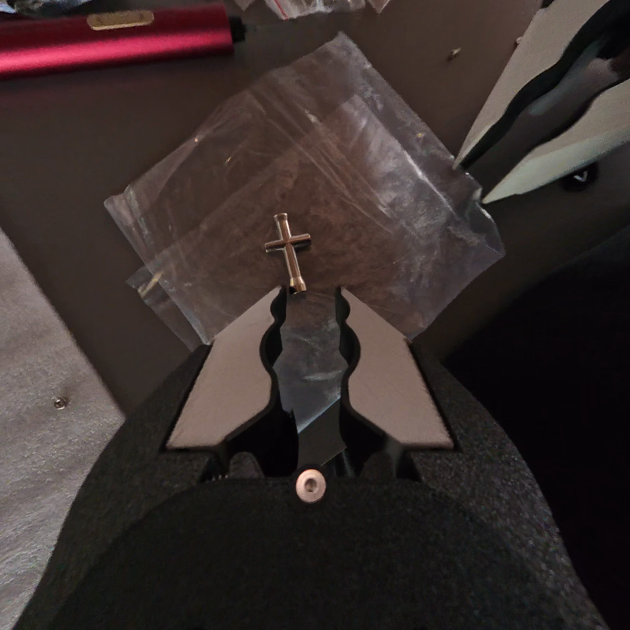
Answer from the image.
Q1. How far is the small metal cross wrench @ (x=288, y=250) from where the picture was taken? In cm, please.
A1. about 14.9 cm

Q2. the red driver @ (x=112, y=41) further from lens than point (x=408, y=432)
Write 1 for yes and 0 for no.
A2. 1

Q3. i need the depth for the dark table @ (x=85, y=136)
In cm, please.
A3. about 14.5 cm

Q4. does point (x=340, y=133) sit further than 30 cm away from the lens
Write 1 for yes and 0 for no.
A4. 0

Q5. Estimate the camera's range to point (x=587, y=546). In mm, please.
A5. about 134 mm

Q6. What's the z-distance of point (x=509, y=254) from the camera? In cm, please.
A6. about 17.0 cm

